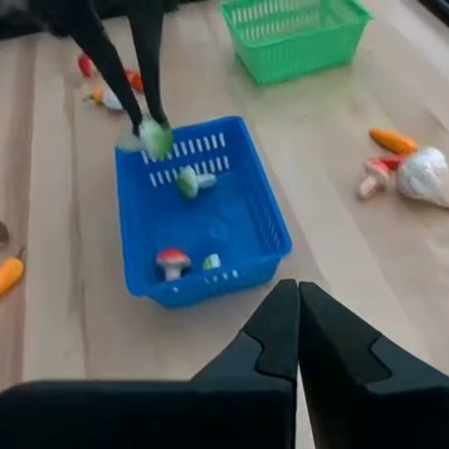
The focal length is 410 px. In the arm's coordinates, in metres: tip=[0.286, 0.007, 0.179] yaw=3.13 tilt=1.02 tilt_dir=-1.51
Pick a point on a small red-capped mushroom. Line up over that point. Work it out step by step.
Small red-capped mushroom: pixel (173, 261)
Where the gripper would land: (312, 437)
Error right in the image ≈ -0.096 m
Error up in the image ≈ 0.117 m
Image right, in the arm's axes = (cos(yaw), sin(yaw)) = (cos(3.13), sin(3.13)) = (-1.000, 0.012)
Image up, in the arm's axes = (-sin(yaw), cos(yaw)) = (-0.012, -1.000)
Move = error right * image right + error up * image up = -0.096 * (-1.000, 0.012) + 0.117 * (-0.012, -1.000) = (0.095, -0.118) m
Goal = tip + move = (0.286, 0.007) + (0.095, -0.118) = (0.381, -0.111) m
Distance to move = sqrt(0.095^2 + (-0.118)^2) = 0.151 m
Lined up already (within 0.02 m)? 0.151 >= 0.02, so no
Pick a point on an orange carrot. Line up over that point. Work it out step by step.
Orange carrot: pixel (392, 141)
Where the gripper would land: (312, 437)
Error right in the image ≈ 0.097 m
Error up in the image ≈ 0.259 m
Image right, in the arm's axes = (cos(yaw), sin(yaw)) = (cos(3.13), sin(3.13)) = (-1.000, 0.012)
Image up, in the arm's axes = (-sin(yaw), cos(yaw)) = (-0.012, -1.000)
Move = error right * image right + error up * image up = 0.097 * (-1.000, 0.012) + 0.259 * (-0.012, -1.000) = (-0.100, -0.258) m
Goal = tip + move = (0.286, 0.007) + (-0.100, -0.258) = (0.186, -0.251) m
Distance to move = sqrt((-0.100)^2 + (-0.258)^2) = 0.277 m
Lined up already (within 0.02 m)? 0.277 >= 0.02, so no
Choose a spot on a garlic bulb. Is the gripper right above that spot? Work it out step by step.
Garlic bulb: pixel (429, 173)
Where the gripper would land: (312, 437)
Error right in the image ≈ 0.110 m
Error up in the image ≈ 0.188 m
Image right, in the arm's axes = (cos(yaw), sin(yaw)) = (cos(3.13), sin(3.13)) = (-1.000, 0.012)
Image up, in the arm's axes = (-sin(yaw), cos(yaw)) = (-0.012, -1.000)
Move = error right * image right + error up * image up = 0.110 * (-1.000, 0.012) + 0.188 * (-0.012, -1.000) = (-0.112, -0.187) m
Goal = tip + move = (0.286, 0.007) + (-0.112, -0.187) = (0.174, -0.180) m
Distance to move = sqrt((-0.112)^2 + (-0.187)^2) = 0.218 m
Lined up (within 0.02 m)? 0.218 >= 0.02, so no
